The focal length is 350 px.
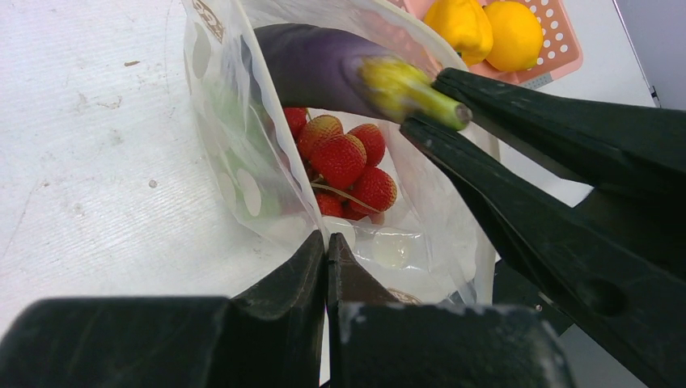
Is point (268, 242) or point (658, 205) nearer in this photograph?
point (658, 205)

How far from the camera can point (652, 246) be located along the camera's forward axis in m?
0.104

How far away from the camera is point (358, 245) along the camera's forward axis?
0.274 metres

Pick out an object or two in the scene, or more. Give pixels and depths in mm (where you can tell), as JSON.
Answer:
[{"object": "purple eggplant", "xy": [315, 69], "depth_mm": 147}, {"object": "clear zip-top bag", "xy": [243, 145]}]

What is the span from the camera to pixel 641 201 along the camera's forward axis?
102 millimetres

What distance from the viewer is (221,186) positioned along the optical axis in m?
0.318

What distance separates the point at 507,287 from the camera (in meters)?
0.422

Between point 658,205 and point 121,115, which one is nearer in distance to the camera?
point 658,205

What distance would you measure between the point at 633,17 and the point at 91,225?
0.860m

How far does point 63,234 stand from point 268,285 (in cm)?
28.0

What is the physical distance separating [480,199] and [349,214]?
0.166 meters

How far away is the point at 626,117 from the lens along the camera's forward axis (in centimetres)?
8.7

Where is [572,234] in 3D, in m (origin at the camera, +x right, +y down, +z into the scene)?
(0.060, 0.009, 0.090)

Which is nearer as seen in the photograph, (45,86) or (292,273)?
(292,273)

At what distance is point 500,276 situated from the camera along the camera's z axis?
1.378 feet

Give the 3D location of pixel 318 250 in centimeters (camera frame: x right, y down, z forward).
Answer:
(-0.8, 1.7, 11.8)

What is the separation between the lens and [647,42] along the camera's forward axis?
23.99 inches

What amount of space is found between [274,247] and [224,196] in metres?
0.067
